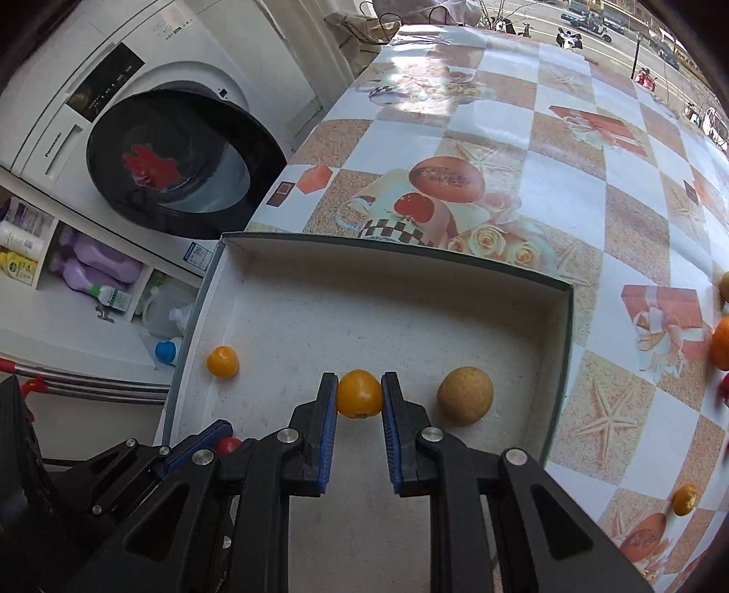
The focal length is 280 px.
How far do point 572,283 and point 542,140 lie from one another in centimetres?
12.0

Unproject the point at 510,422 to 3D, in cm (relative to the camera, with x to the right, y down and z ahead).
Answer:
(7.7, 5.5, 11.8)

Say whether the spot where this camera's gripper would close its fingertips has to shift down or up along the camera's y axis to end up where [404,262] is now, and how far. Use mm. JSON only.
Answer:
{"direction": "up", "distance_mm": 61}

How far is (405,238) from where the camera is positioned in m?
0.166

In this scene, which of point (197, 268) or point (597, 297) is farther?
point (197, 268)

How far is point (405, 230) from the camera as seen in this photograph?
0.167 metres

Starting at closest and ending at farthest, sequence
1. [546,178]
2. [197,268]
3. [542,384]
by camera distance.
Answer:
[542,384] < [546,178] < [197,268]

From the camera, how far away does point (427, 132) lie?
18.3 centimetres

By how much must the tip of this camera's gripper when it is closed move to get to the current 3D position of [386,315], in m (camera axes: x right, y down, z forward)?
(0.015, -0.034, 0.024)

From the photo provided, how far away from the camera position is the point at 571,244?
5.09 inches

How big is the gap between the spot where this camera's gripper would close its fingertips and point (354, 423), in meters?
0.027

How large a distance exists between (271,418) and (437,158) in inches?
8.19

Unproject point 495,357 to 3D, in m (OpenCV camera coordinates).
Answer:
(0.071, 0.023, 0.129)

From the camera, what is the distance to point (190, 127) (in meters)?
0.324

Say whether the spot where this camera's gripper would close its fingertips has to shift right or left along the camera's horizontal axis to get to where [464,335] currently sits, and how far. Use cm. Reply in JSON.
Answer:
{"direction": "right", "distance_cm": 5.4}

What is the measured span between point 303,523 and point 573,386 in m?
0.175

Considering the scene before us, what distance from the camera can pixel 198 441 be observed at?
0.437ft

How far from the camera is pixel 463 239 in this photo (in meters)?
0.154

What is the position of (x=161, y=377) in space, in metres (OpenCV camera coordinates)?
(-0.501, 0.169, 0.575)

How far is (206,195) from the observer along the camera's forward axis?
24.51 inches

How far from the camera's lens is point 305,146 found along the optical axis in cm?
22.4

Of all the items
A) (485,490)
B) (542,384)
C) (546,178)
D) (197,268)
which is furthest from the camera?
(197,268)

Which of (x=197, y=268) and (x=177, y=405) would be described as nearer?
(x=177, y=405)

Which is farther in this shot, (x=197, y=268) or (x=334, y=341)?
(x=197, y=268)

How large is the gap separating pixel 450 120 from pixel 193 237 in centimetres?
73.4

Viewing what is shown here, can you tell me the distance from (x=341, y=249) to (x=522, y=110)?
0.671ft

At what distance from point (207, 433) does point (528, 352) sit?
18.7cm
